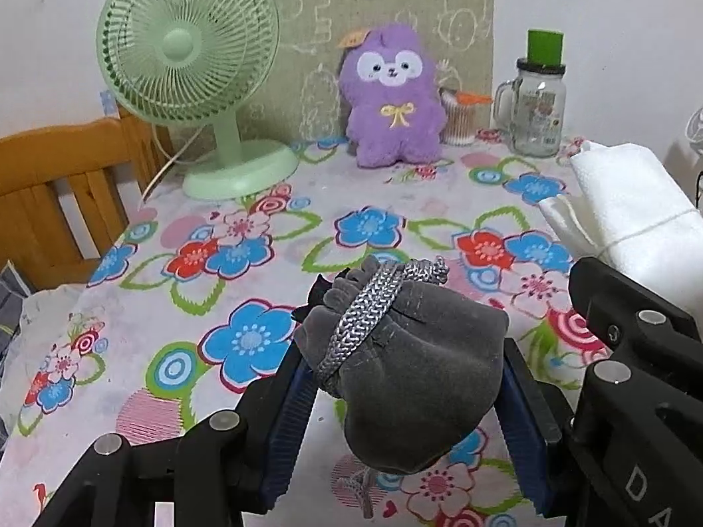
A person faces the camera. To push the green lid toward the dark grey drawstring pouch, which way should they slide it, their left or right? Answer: Right.
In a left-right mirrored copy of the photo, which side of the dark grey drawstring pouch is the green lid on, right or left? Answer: Left.
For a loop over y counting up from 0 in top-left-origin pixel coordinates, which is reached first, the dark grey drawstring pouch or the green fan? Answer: The green fan.
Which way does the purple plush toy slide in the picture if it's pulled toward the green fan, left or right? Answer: Left.
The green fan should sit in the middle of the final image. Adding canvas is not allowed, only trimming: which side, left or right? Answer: Right.
